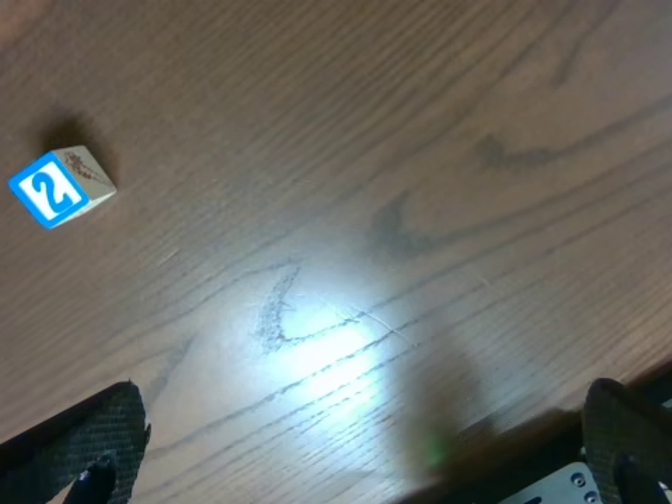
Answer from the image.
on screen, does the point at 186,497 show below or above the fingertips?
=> below
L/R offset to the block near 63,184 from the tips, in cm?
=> 14.5 cm to the left
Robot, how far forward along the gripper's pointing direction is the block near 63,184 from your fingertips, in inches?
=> 5.6 in
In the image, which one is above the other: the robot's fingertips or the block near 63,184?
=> the block near 63,184
